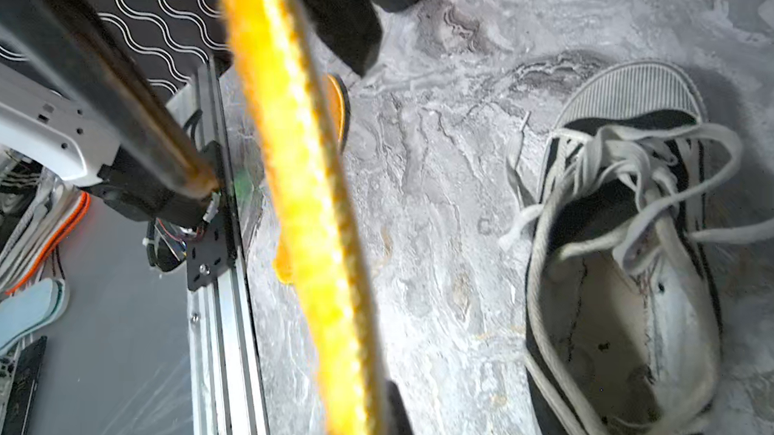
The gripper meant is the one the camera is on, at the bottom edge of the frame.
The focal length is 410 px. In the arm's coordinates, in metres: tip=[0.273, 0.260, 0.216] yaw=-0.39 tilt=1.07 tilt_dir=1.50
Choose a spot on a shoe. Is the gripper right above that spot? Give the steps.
Shoe: at (623, 320)
Going straight down, the gripper lands at: (541, 420)
Error right in the picture ~ 0.057 m
Error up in the picture ~ 0.046 m
Picture right, in the arm's axes = (cos(yaw), sin(yaw)) = (cos(-0.39), sin(-0.39)) = (0.925, -0.380)
Picture up, in the arm's axes = (-sin(yaw), cos(yaw)) = (0.380, 0.925)
Move = error right * picture right + error up * picture up = 0.057 * (0.925, -0.380) + 0.046 * (0.380, 0.925) = (0.070, 0.021) m
Goal = tip + move = (0.273, 0.260) + (0.070, 0.021) = (0.343, 0.281) m
Distance to move = sqrt(0.070**2 + 0.021**2) = 0.073 m
Lined up (within 0.02 m)? 0.073 >= 0.02, so no
